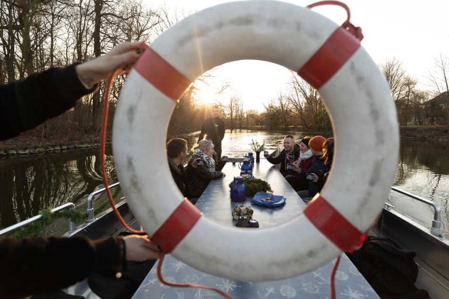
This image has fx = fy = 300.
Whats the length of the fir wreath
Give it in metres. A rough figure will do.
0.3
